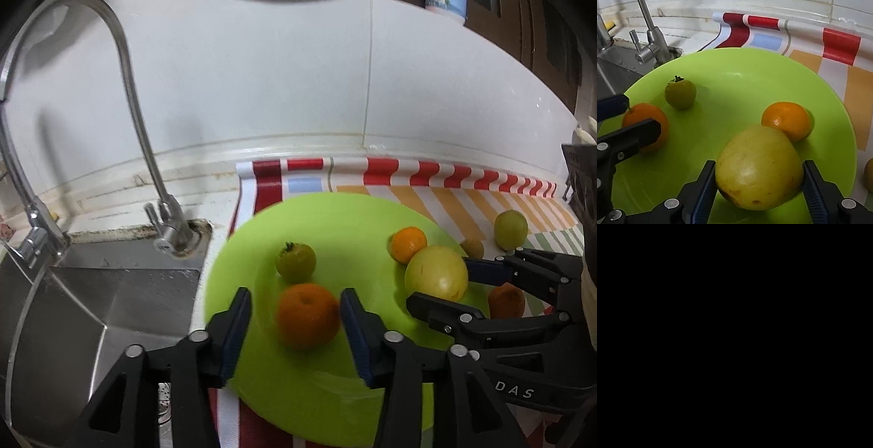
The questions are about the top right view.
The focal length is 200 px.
Tell me the distance between the camera and the large yellow fruit at (759, 167). 9.3cm
Is the gap between the camera and the green plate at (724, 69) smaller than 36cm? Yes
Depth reading at the spot at pixel (767, 57)? 19.9cm
So how far away from us is the spot at pixel (840, 76) in this picture? 19.0cm
What's the depth of the spot at pixel (638, 106) in this frame? 14.4cm
